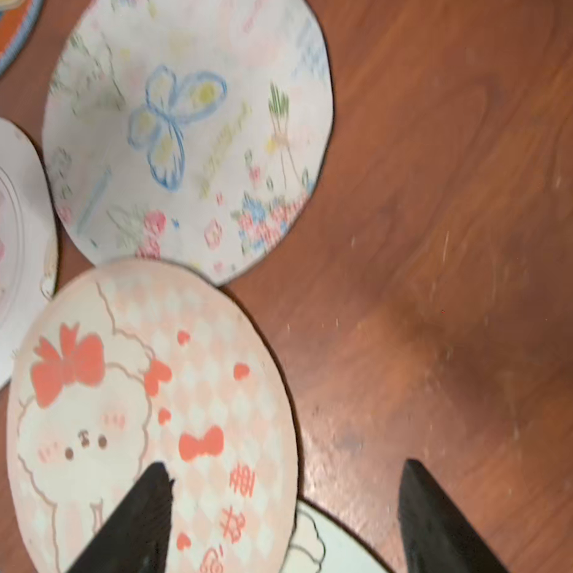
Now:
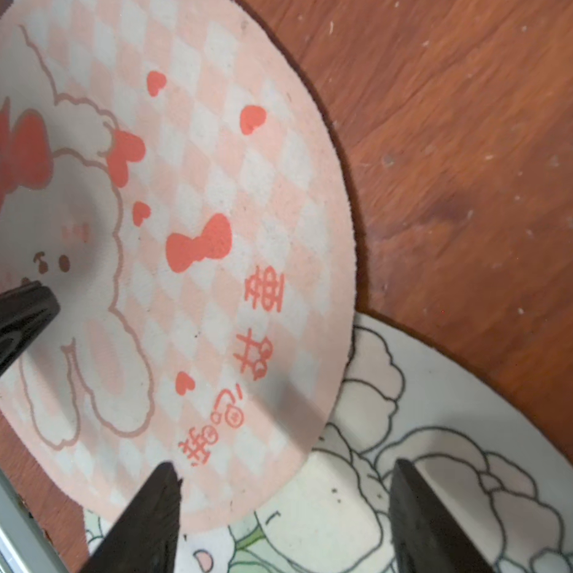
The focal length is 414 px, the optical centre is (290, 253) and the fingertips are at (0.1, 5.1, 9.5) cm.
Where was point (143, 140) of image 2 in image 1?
[171, 370]
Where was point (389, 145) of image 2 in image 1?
[318, 401]
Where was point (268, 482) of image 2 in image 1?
out of view
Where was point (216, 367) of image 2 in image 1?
[206, 531]
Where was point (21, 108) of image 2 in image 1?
[86, 330]
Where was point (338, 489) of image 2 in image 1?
out of view
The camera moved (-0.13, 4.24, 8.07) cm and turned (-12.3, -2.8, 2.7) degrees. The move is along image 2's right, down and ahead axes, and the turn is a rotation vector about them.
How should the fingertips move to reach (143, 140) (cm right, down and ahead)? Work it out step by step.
Match in image 1: (171, 370)
Lens distortion: small, but non-square pixels can throw off triangulation
Estimated depth ≈ 12.6 cm
Right of the camera ≈ -4.5 cm
Down from the camera ≈ -3.2 cm
Offset = (right, down, depth) − fingertips = (-4.5, -3.2, 12.6) − (0.1, 5.1, 9.5) = (-4.6, -8.3, 3.1) cm
Between the fingers? no
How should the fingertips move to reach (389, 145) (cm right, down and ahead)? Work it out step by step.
Match in image 1: (318, 401)
Lens distortion: small, but non-square pixels can throw off triangulation
Estimated depth ≈ 9.8 cm
Right of the camera ≈ 2.4 cm
Down from the camera ≈ -2.4 cm
Offset = (right, down, depth) − fingertips = (2.4, -2.4, 9.8) − (0.1, 5.1, 9.5) = (2.3, -7.5, 0.3) cm
Between the fingers? no
